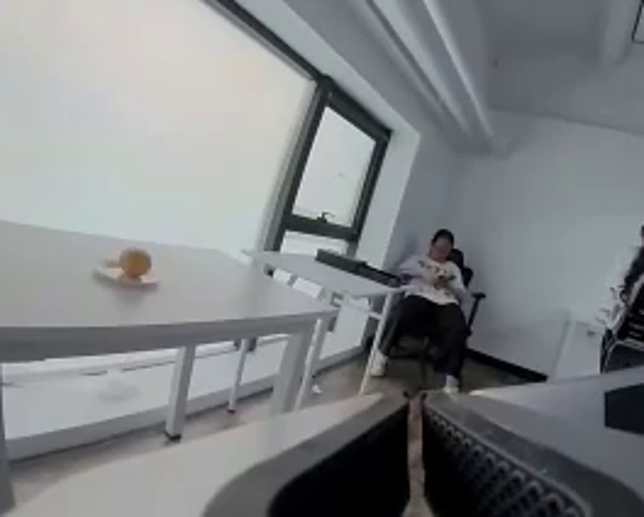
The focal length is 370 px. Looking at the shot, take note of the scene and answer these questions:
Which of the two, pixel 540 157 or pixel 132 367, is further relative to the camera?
pixel 540 157

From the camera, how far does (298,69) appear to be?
6.253 ft

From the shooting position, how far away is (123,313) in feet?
2.121

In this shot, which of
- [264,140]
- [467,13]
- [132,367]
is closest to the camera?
[132,367]

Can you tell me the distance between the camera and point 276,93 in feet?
6.279

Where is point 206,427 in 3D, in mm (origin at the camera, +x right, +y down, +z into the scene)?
(-511, 722, 1568)

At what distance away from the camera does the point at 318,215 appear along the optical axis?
2.509 meters

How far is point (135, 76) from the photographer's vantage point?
1331mm

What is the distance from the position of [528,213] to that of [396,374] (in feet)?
6.138

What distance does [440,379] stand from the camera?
8.280 feet

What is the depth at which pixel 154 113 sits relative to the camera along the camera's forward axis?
1458 millimetres

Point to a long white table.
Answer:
(32, 288)

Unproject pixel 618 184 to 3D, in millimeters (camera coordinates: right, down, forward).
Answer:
(2572, -611, 2498)

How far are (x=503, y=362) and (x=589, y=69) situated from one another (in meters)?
3.005

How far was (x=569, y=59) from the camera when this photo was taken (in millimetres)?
2749

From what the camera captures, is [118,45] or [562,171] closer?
[118,45]

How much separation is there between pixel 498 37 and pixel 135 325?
13.096ft

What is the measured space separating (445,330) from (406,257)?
0.799 meters
